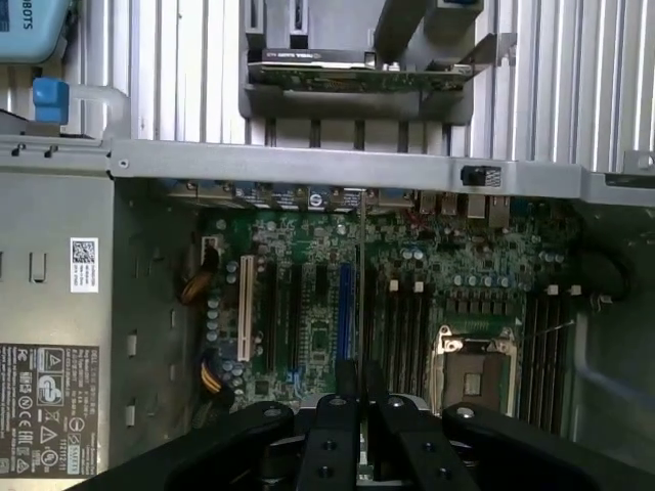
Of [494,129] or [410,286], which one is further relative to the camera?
[494,129]

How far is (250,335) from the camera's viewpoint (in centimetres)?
32.6

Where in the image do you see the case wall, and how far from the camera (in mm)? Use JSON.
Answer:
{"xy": [307, 164], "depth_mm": 187}

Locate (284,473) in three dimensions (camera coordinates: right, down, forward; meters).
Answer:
(-0.010, 0.054, 0.097)

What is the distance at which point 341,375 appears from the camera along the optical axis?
5.30 inches

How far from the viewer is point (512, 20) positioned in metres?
0.36

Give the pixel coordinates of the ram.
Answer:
(362, 276)

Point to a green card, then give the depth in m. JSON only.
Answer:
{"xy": [358, 74], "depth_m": 0.282}

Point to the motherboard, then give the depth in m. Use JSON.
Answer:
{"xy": [307, 307], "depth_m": 0.342}

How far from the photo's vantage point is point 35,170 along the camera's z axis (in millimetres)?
182

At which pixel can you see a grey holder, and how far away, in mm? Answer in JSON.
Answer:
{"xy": [307, 102], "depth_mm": 350}

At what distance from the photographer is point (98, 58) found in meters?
0.34

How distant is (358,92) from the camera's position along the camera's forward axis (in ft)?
1.08

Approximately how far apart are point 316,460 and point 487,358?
0.31m

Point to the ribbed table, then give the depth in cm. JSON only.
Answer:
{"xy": [573, 82], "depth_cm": 37.0}

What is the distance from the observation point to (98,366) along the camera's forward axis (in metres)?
0.19

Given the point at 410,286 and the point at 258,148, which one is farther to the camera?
the point at 410,286

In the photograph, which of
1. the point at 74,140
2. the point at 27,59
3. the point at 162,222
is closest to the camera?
the point at 74,140

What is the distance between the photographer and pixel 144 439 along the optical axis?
0.780 feet

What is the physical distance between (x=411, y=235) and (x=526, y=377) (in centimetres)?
16.2

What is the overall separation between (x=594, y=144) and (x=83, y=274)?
0.42 metres

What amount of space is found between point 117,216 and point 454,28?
1.024 ft

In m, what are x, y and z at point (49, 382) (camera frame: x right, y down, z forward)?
(-0.131, 0.062, 0.188)
